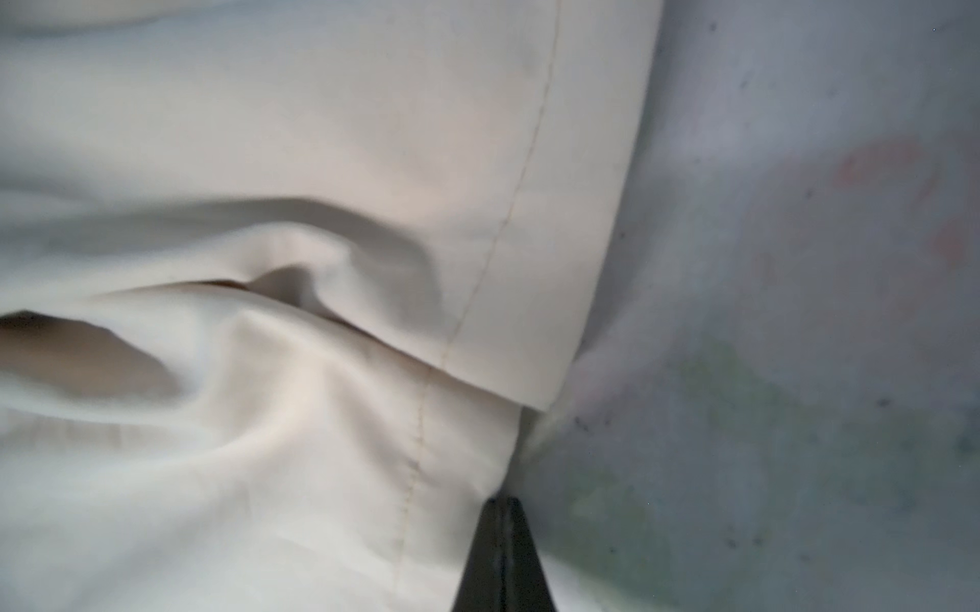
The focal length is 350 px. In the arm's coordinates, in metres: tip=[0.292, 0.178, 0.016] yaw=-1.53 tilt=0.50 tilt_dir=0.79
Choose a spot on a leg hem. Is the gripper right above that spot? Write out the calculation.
Leg hem: at (424, 477)
Spot straight below the gripper: (493, 514)
Offset right in the picture ≈ -0.018 m
Offset up in the picture ≈ 0.010 m
Picture right, in the arm's axes = (cos(yaw), sin(yaw)) = (cos(-1.53), sin(-1.53)) = (0.041, -0.999)
Picture up, in the arm's axes = (-sin(yaw), cos(yaw)) = (0.999, 0.041)
Move = offset right × picture right + offset up × picture up = -0.018 × (0.041, -0.999) + 0.010 × (0.999, 0.041) = (0.009, 0.018) m
Goal = tip + move = (0.292, 0.178) + (0.009, 0.018) = (0.301, 0.196) m
Length of the move = √(0.009² + 0.018²) = 0.02012 m
Lined up (within 0.02 m)? 0.02012 ≥ 0.02, so no
